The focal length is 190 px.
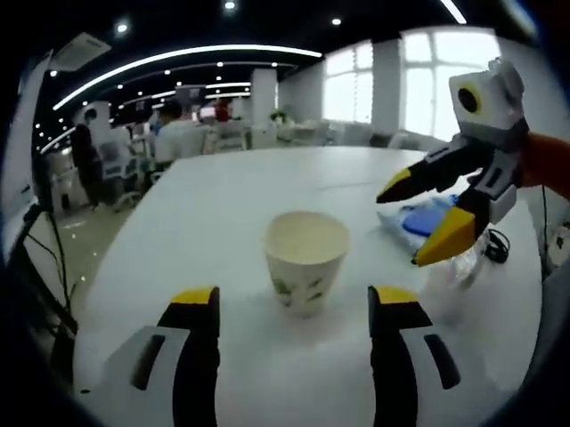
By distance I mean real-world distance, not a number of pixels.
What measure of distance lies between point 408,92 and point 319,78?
266.1 centimetres

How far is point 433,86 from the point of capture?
164.8 cm

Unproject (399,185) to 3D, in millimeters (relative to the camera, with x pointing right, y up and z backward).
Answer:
(106, 22, -166)

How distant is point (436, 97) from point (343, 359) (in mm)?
2966

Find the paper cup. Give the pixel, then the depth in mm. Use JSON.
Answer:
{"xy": [305, 258], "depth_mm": 119}

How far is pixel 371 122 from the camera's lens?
2.915m

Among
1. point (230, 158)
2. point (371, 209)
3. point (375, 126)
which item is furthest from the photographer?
point (375, 126)

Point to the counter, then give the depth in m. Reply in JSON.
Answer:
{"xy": [223, 205], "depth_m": 0.361}

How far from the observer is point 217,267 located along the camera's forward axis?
0.686 ft

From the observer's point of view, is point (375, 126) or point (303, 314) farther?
point (375, 126)

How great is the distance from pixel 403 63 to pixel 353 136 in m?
1.614

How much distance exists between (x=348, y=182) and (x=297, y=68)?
5949mm

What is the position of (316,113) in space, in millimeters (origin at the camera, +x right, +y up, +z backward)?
(621, 2449, -4442)

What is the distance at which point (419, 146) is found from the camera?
2.177m

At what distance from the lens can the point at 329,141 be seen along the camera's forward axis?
9.515ft

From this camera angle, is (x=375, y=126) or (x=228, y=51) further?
(x=228, y=51)

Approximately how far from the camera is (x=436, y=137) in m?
1.904

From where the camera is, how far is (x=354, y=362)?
0.356 feet

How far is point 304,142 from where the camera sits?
2970mm
